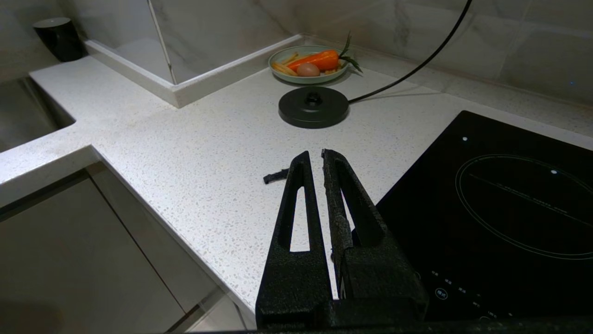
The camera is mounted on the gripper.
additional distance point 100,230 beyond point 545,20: 17.0 cm
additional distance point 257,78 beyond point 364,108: 12.3 cm
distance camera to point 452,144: 50.2 cm
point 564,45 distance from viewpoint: 48.5 cm
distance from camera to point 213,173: 47.7 cm
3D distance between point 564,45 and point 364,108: 33.6 cm
